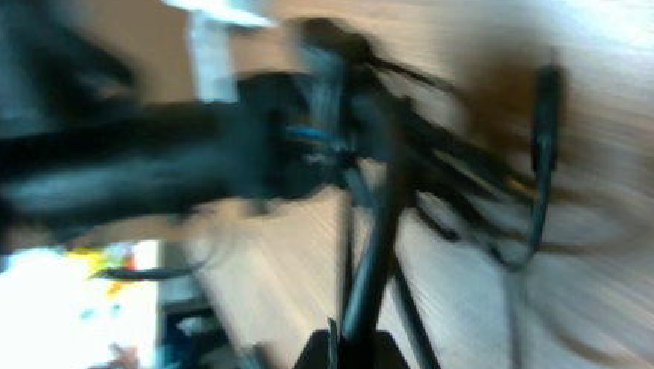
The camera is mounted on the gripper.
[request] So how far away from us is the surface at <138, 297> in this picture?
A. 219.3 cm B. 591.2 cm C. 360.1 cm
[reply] A
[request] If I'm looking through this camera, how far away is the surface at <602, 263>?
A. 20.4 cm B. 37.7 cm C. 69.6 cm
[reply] A
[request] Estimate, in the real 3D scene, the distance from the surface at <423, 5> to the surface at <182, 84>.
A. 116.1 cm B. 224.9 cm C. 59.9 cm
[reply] C
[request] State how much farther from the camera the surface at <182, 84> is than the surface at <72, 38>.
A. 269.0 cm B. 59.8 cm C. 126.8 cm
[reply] B
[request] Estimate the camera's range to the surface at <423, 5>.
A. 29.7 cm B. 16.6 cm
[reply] A
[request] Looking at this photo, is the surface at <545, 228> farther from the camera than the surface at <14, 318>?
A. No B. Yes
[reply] A
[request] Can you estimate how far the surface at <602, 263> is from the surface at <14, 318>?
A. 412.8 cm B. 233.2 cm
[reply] B
